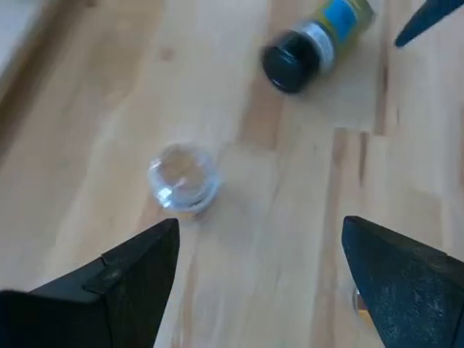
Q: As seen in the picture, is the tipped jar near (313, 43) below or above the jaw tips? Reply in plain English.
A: The tipped jar near (313, 43) appears above the jaw tips in the picture.
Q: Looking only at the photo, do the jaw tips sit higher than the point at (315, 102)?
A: No.
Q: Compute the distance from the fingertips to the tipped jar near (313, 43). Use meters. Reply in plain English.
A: My estimate: 0.18 metres.
